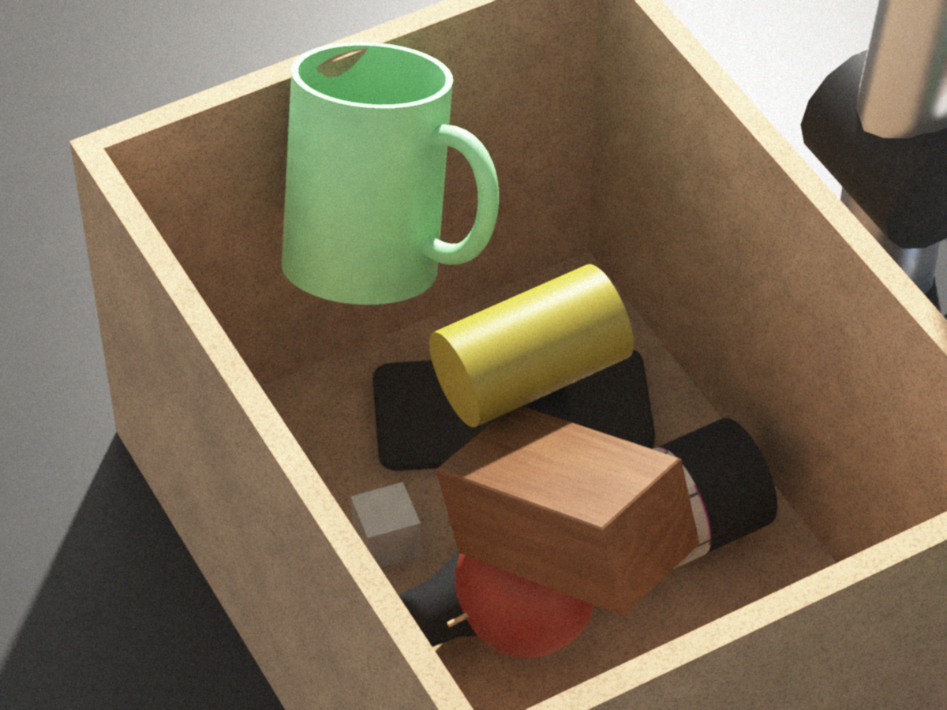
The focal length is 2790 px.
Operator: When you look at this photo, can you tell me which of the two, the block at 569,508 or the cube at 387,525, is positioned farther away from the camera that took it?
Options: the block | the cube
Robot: the cube
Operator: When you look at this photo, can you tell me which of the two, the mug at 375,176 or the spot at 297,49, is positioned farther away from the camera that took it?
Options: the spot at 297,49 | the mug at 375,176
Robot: the spot at 297,49
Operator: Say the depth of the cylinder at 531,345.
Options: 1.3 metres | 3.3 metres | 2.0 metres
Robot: 1.3 metres
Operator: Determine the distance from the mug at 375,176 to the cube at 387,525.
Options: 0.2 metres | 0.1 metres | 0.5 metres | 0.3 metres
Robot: 0.2 metres
